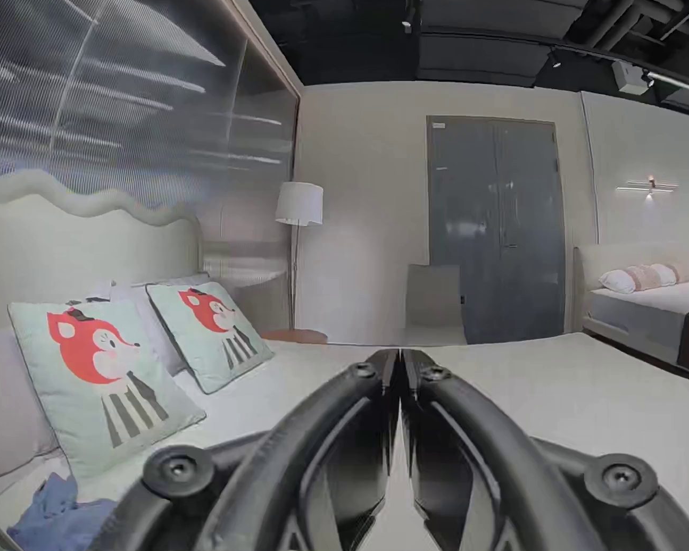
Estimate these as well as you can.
Comparing how far point (472,331) and point (273,80) are from the camera, the nearer is point (273,80).
The estimated depth of point (609,199) from the camera is 7.5 ft.
The camera sees point (538,281) at a depth of 8.5 ft.
The Euclidean distance from point (273,80) to point (538,281) measures 10.6 ft.
The depth at point (558,151) is 7.9 ft.
In this image, the depth of point (454,68) is roughly 7.8 ft.
